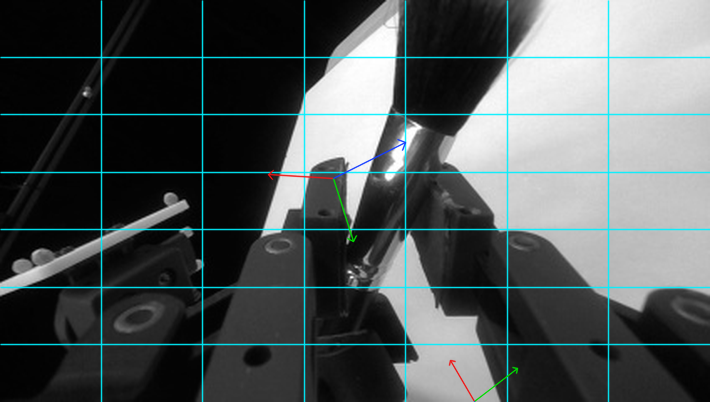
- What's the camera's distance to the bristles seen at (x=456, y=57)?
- 71 millimeters
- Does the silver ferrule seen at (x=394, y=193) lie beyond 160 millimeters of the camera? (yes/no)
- no
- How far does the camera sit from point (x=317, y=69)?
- 1397 millimeters
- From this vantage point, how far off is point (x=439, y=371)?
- 202 millimeters
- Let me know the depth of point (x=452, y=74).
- 73 millimeters
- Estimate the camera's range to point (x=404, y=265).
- 258 millimeters
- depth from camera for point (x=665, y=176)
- 150 millimeters
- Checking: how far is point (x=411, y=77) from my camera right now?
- 78 millimeters
